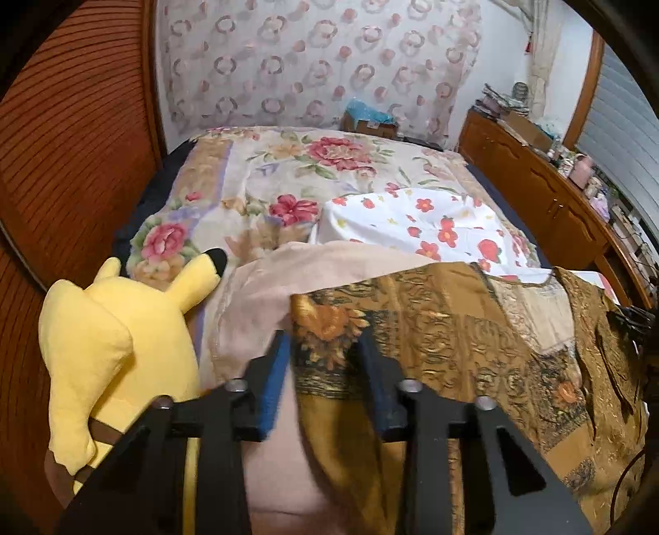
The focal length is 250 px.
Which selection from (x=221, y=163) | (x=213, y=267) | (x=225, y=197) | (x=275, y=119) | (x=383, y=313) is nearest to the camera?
(x=383, y=313)

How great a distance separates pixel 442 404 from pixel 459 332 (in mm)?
82

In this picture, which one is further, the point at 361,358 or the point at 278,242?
the point at 278,242

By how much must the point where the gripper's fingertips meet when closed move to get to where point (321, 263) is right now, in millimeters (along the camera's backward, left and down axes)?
(-29, 1, -43)

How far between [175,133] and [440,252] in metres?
1.884

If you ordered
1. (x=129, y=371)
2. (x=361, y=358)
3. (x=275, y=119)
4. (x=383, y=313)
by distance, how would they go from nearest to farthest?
1. (x=361, y=358)
2. (x=383, y=313)
3. (x=129, y=371)
4. (x=275, y=119)

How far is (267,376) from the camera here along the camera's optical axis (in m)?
0.082

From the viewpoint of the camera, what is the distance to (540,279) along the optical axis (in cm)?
21.9

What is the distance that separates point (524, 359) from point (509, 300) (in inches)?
2.48

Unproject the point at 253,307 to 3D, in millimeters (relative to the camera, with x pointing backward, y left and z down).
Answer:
(-143, 40, 17)

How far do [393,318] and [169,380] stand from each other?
26.9 centimetres

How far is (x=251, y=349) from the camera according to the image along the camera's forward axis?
125 millimetres

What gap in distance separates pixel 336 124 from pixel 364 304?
180.6cm

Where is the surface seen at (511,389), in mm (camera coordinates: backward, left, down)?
(-121, -123, 74)

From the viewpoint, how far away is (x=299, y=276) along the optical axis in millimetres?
152

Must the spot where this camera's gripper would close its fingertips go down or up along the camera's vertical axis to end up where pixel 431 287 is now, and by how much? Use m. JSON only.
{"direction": "up", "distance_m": 0.028}

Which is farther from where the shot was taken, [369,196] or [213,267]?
[369,196]

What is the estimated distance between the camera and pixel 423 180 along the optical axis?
2.828ft

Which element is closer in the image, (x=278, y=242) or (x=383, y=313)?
(x=383, y=313)

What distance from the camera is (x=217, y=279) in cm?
39.3

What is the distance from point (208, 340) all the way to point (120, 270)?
0.239m

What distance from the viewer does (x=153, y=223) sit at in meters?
0.473

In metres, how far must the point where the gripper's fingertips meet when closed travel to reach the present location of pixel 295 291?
0.034

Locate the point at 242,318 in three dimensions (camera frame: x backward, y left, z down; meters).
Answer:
(-0.141, 0.046, 0.024)

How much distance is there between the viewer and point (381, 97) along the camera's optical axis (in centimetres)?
141.6

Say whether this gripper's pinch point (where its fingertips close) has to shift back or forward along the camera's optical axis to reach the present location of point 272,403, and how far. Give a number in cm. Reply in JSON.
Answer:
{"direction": "back", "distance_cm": 5.7}

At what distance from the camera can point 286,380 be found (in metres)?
0.107
